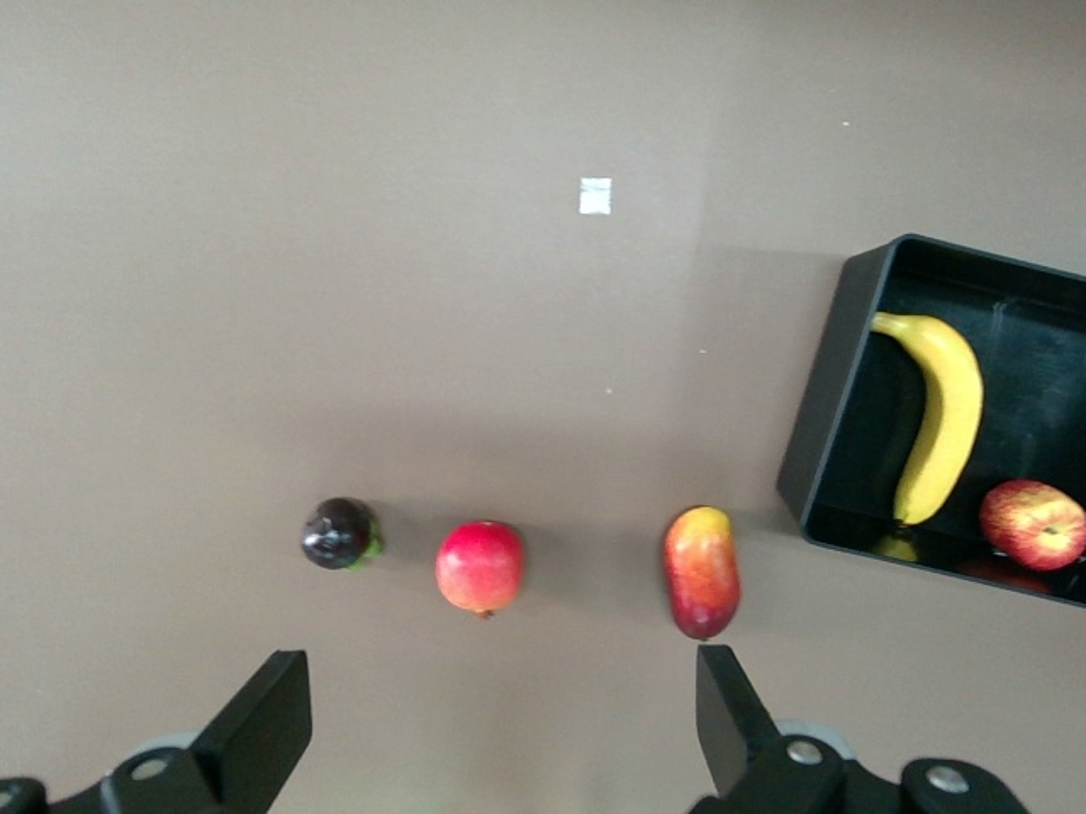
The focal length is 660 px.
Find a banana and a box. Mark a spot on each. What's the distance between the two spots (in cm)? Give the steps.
Banana: pixel (929, 340), depth ≈ 54.1 cm
Box: pixel (1020, 312), depth ≈ 57.1 cm
Offset across the image ≈ 10.2 cm
Depth offset = 57.1 - 54.1 = 3.0 cm
Total distance = √(offset across the image² + depth offset²) = √(10.2² + 3.0²) = 10.6 cm
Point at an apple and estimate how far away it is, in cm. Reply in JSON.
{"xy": [1030, 521], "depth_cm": 54.6}
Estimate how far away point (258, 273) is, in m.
0.58
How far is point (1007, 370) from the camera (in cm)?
58.1
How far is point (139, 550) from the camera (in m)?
0.63
